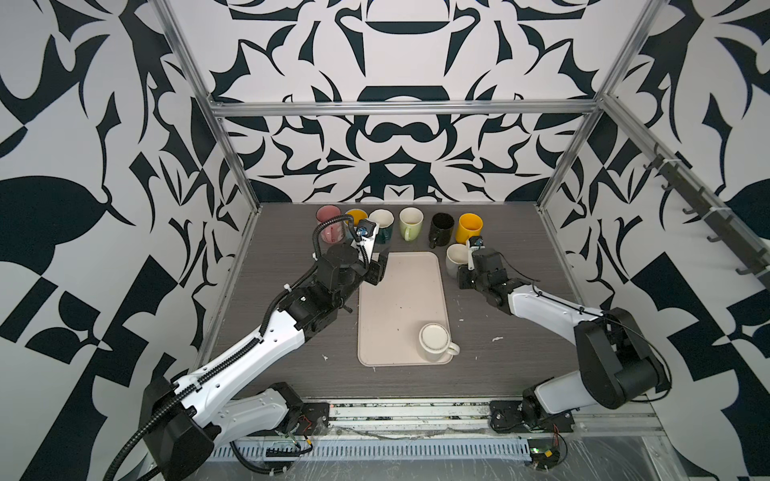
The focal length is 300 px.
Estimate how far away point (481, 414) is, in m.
0.77
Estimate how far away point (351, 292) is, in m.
0.60
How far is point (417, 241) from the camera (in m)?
1.11
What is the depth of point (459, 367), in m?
0.83
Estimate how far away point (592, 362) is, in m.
0.46
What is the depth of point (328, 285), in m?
0.53
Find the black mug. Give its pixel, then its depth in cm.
(441, 227), 104.1 cm
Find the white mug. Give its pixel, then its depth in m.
(435, 342), 0.800 m
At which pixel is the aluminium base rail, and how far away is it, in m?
(368, 420), 0.763 m
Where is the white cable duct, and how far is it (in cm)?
(477, 449), 71.6 cm
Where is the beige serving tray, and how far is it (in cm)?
(392, 314), 93.2 cm
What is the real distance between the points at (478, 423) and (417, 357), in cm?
21.3
